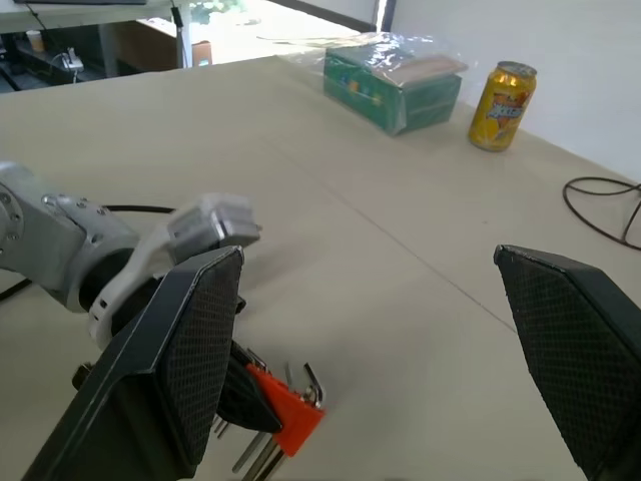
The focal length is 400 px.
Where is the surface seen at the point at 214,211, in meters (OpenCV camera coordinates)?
(-0.053, -0.014, 0.206)

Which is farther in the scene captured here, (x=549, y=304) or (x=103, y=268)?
(x=103, y=268)

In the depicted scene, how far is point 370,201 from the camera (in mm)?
457

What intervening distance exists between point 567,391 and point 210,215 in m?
0.17

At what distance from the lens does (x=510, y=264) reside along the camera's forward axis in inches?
3.82

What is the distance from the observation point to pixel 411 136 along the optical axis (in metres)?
0.58

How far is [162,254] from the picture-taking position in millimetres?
207

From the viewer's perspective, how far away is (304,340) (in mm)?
306

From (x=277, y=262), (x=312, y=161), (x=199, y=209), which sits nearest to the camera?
(x=199, y=209)

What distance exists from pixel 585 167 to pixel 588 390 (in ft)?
2.06

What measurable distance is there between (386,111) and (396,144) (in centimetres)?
5.5

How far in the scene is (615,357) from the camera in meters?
0.06

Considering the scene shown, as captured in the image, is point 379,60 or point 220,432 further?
point 379,60

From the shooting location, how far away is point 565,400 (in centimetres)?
7.4

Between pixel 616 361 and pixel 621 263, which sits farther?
pixel 621 263

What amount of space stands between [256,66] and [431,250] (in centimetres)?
51.9

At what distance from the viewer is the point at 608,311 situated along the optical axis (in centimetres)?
6.6

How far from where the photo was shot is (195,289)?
0.07 metres

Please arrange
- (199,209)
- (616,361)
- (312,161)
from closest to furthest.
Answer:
(616,361)
(199,209)
(312,161)

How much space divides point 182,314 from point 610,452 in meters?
0.07

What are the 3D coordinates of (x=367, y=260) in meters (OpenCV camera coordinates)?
(0.049, 0.020, 0.385)

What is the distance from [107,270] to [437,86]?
0.53 meters

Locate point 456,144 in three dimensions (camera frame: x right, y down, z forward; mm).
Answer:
(205, -139, 582)
